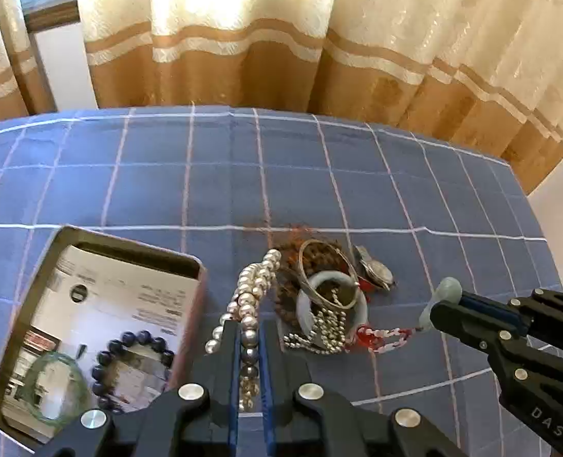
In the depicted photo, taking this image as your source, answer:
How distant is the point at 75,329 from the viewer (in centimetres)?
23.3

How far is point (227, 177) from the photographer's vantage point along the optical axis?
0.361 m

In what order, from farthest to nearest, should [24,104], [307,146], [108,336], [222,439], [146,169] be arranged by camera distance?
[24,104] → [307,146] → [146,169] → [108,336] → [222,439]

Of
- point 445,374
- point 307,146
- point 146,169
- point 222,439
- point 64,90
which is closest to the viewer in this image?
point 222,439

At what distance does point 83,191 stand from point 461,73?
106.9 cm

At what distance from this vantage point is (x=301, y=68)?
69.5 cm

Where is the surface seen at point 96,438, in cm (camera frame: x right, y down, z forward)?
(-4.1, 4.8, 5.1)

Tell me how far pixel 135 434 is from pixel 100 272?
25.1 cm

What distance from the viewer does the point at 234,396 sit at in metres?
0.075

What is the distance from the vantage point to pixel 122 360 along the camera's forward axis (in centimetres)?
22.9

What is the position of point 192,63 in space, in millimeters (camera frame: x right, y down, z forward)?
(-195, -385, 640)

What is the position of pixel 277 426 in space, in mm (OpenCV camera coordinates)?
(0, 49, 67)

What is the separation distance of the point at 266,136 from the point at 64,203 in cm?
26.8

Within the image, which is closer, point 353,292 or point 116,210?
point 353,292

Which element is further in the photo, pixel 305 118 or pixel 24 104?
pixel 24 104

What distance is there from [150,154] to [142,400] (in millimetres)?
281

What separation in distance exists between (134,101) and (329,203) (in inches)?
25.15

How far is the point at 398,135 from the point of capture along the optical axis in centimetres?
47.9

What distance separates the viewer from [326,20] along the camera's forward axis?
58.1cm

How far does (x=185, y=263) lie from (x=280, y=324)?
0.337 ft

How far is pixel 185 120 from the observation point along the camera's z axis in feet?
1.295

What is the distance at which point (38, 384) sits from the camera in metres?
0.192

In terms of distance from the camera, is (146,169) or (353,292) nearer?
(353,292)
